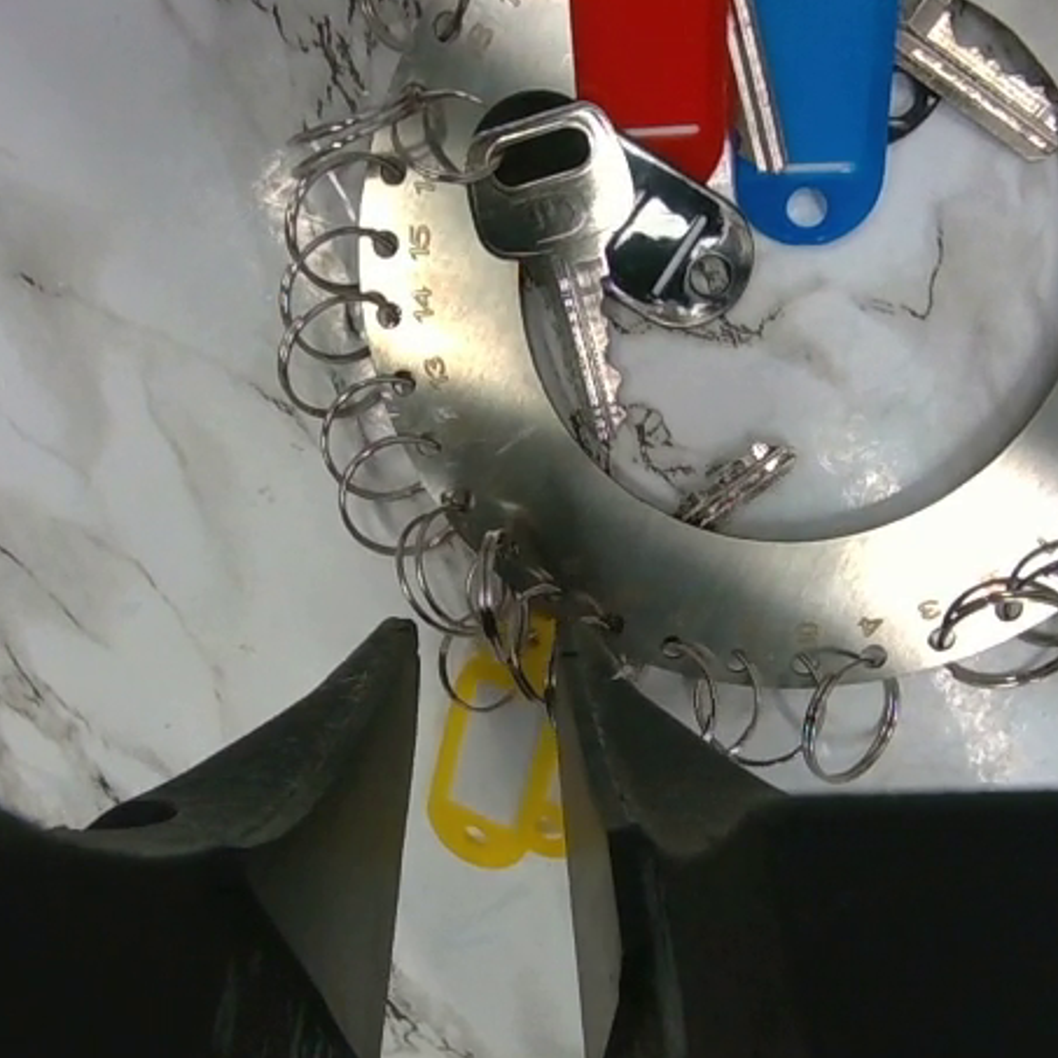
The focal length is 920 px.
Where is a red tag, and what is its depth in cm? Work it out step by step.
Location: (645, 8)
Edge pixels: (575, 66), (727, 66)
Apparent size = 727 - 575 = 152 px
Actual size ≈ 2.2 cm
Depth = focal length · actual size / apparent size = 920 · 2.2 / 152 = 13.3 cm
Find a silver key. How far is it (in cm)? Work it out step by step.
Location: (552, 202)
Edge pixels: (530, 118), (618, 426)
Apparent size = √((618 - 530)² + (426 - 118)²) = 320 px
Actual size ≈ 5.1 cm
Depth = focal length · actual size / apparent size = 920 · 5.1 / 320 = 14.7 cm
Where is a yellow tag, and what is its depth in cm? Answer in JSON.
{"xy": [479, 839], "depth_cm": 18.2}
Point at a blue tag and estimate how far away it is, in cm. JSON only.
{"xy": [827, 3], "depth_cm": 12.4}
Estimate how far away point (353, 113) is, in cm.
15.2
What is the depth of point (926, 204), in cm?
14.3
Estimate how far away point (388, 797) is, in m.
0.112
